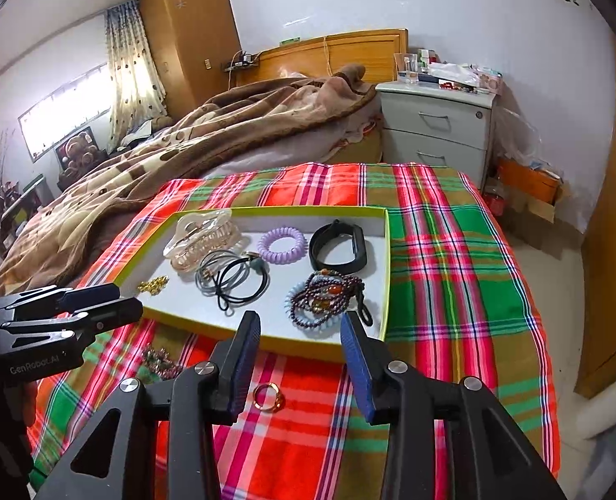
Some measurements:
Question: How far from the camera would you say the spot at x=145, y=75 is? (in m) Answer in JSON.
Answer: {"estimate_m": 1.689}

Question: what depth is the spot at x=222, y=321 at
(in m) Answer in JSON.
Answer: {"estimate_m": 0.209}

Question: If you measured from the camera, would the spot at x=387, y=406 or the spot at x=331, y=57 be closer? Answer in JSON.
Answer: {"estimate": "spot at x=387, y=406"}

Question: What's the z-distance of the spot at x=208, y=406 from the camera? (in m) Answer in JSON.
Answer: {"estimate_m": 0.062}

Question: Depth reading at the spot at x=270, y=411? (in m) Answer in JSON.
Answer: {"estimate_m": 0.151}

